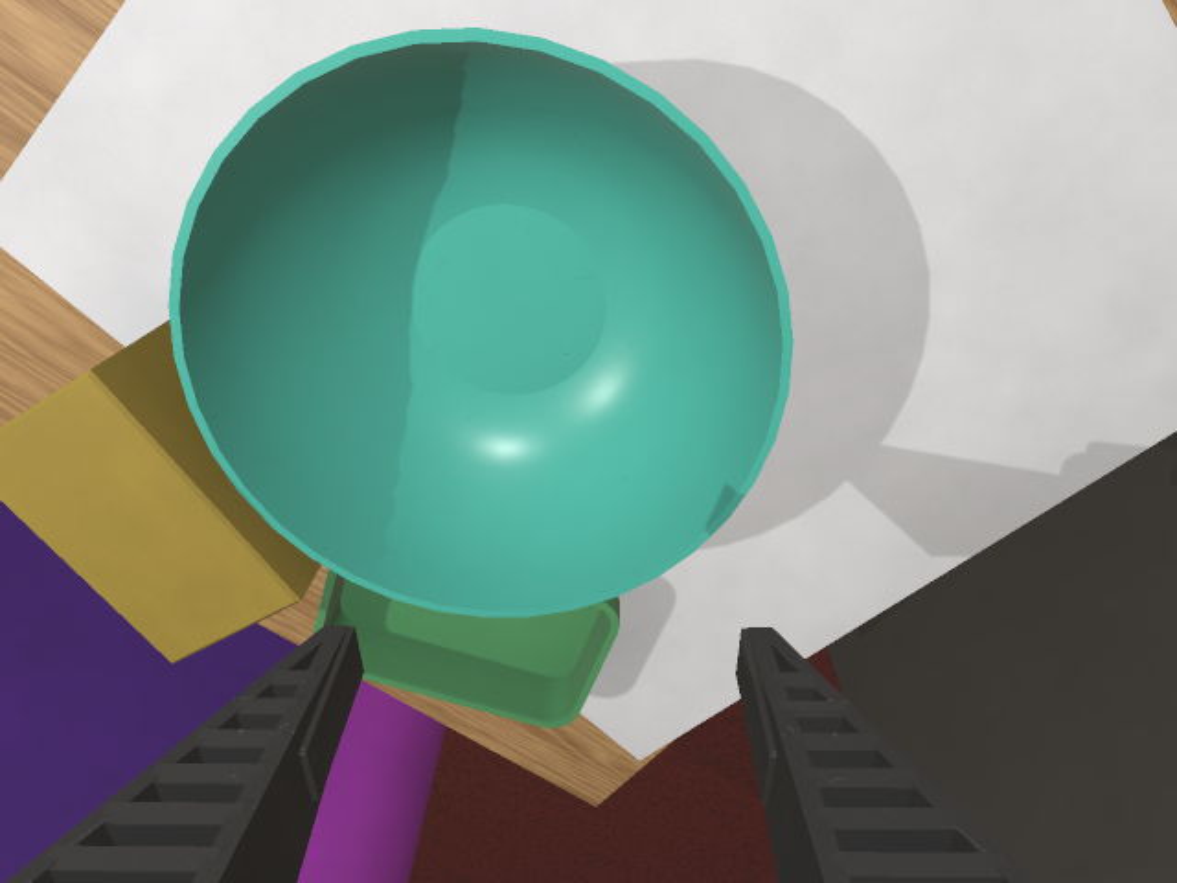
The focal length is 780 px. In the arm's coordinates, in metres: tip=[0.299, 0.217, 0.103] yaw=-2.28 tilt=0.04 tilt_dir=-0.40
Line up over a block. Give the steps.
Block: at (148, 504)
Where the gripper would land: (578, 355)
Gap right in the picture ≈ -0.132 m
Gap up in the picture ≈ -0.021 m
Picture right, in the arm's axes = (cos(yaw), sin(yaw)) = (cos(-2.28), sin(-2.28)) = (-0.651, -0.759)
Picture up, in the arm's axes = (-sin(yaw), cos(yaw)) = (0.759, -0.651)
Move = gap right × picture right + gap up × picture up = -0.132 × (-0.651, -0.759) + (-0.021) × (0.759, -0.651) = (0.070, 0.114) m
New position = tip + move = (0.299, 0.217) + (0.070, 0.114) = (0.369, 0.331) m
Distance to move = √(0.070² + 0.114²) = 0.134 m
Lined up already (within 0.02 m)? 0.134 ≥ 0.02, so no
